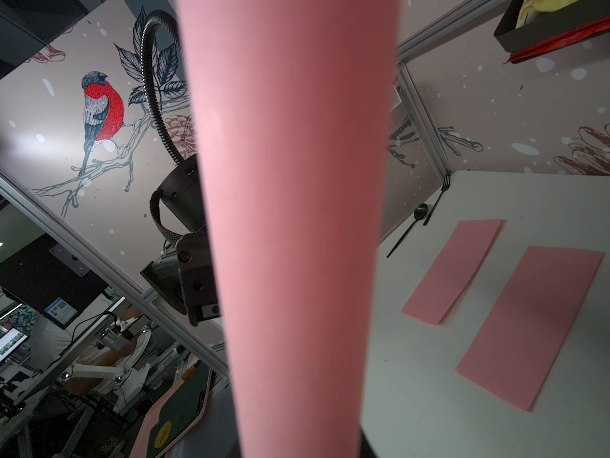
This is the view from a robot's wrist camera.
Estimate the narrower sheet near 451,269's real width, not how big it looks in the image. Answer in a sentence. The narrower sheet near 451,269 is roughly 3.8 in across.
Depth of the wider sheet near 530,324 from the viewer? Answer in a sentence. The estimated depth of the wider sheet near 530,324 from the camera is 17.2 in.
